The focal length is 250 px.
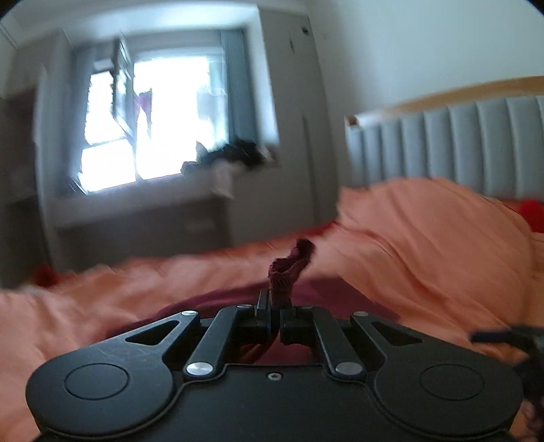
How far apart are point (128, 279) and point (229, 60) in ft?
7.89

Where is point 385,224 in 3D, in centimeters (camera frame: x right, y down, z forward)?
(32.7, -2.9, 70.7)

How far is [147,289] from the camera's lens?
1.856 feet

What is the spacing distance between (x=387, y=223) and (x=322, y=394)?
0.73 metres

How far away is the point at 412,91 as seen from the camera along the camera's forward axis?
1251mm

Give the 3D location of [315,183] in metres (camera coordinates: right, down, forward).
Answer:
(0.345, -0.437, 2.131)

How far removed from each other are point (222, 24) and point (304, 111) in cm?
137.2

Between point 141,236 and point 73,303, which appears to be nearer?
point 73,303

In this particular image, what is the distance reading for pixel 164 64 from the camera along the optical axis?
211.6 cm

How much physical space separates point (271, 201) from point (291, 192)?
0.611ft

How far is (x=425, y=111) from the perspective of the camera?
40.82 inches

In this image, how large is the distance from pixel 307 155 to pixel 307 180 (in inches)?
8.23

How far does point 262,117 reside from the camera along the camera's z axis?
7.003 feet

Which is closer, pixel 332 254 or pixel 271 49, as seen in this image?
pixel 332 254

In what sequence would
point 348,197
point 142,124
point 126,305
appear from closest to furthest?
point 126,305 < point 348,197 < point 142,124

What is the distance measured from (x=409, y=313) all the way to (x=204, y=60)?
2.99 m

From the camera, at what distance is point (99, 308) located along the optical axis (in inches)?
19.04

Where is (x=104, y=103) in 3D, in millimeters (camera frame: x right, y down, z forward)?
(-1751, -1337, 1900)

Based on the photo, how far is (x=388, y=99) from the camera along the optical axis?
1466 millimetres

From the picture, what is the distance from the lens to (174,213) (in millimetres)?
2146

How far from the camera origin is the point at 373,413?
1.73 inches

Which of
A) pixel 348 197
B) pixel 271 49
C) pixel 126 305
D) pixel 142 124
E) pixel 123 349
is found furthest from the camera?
pixel 142 124

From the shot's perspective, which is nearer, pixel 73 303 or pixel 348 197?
pixel 73 303
